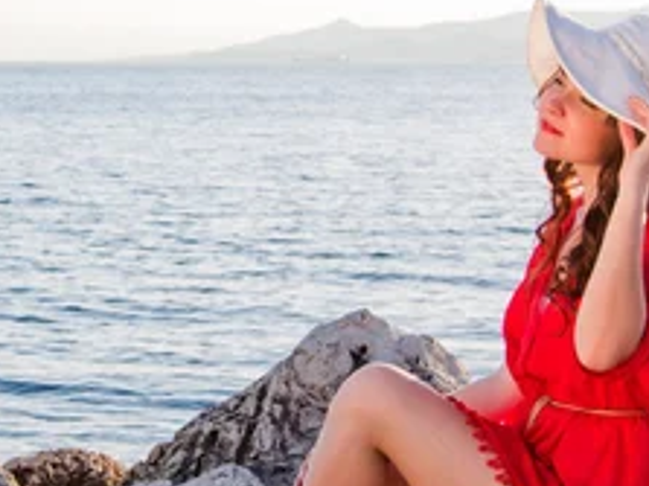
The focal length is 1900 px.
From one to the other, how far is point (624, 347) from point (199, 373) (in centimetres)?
1561

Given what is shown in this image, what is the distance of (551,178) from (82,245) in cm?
2948

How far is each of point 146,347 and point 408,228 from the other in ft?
50.8

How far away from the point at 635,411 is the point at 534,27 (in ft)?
3.36

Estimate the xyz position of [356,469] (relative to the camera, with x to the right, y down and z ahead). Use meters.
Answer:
(0.08, 0.57, 4.86)

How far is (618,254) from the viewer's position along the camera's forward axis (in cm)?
447

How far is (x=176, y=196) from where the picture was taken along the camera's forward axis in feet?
150

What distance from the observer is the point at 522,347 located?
4918 millimetres

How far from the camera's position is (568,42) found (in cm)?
478

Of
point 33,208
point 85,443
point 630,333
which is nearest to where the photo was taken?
point 630,333

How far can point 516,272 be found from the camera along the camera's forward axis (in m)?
29.3

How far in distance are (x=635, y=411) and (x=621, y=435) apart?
0.07 m

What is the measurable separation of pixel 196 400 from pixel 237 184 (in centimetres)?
3160

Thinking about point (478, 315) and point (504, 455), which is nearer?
point (504, 455)

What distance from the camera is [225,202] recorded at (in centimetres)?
4390

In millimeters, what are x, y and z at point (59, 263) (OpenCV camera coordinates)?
(-4357, 345, 31121)

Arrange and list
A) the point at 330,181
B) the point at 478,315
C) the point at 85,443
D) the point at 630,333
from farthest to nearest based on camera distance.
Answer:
the point at 330,181
the point at 478,315
the point at 85,443
the point at 630,333

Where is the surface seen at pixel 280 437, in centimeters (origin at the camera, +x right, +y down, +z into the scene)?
(-19, 85, 832)

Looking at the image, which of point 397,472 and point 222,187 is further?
point 222,187

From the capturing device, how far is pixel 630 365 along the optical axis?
15.2ft

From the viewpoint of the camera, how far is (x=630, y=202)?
450 cm

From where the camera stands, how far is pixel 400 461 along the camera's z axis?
4842mm
